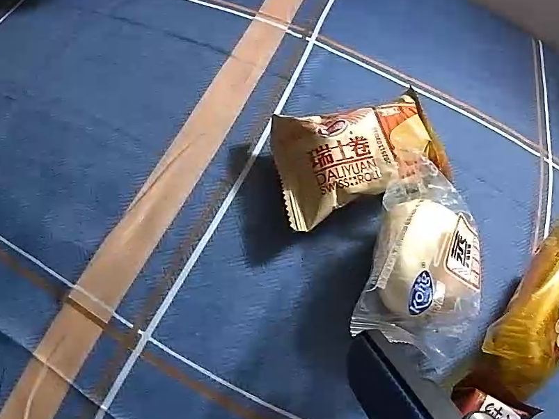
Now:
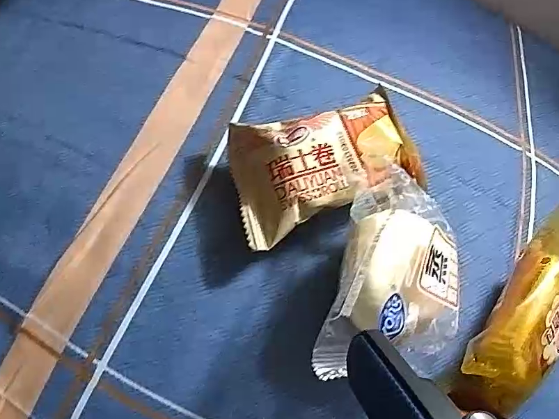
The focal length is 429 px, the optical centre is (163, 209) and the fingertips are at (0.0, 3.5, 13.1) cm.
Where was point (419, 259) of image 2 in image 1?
[445, 243]
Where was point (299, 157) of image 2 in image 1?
[338, 147]
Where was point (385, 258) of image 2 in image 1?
[415, 240]
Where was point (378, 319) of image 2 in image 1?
[409, 292]
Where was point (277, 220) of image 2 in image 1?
[316, 204]
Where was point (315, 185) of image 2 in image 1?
[351, 173]
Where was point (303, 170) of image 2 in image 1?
[341, 159]
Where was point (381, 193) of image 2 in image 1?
[411, 184]
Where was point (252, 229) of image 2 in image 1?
[293, 211]
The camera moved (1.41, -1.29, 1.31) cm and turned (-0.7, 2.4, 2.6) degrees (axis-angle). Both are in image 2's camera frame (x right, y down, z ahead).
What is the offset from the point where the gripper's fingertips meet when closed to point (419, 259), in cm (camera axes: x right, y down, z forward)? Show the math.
In image 1: (445, 243)
Lens distortion: too large to triangulate
Depth ≈ 14.7 cm
Right of the camera ≈ 10.1 cm
Down from the camera ≈ 2.0 cm
From the fingertips = (right, down, depth) − fingertips = (10.1, 2.0, 14.7) − (0.0, 3.5, 13.1) = (10.1, -1.5, 1.6) cm
Between the fingers? no
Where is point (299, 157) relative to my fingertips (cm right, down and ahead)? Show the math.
In image 1: (338, 147)
Lens distortion: too large to triangulate
Depth ≈ 18.2 cm
Right of the camera ≈ 6.0 cm
Down from the camera ≈ -2.3 cm
From the fingertips = (right, down, depth) − fingertips = (6.0, -2.3, 18.2) − (0.0, 3.5, 13.1) = (6.0, -5.8, 5.1) cm
Between the fingers? no
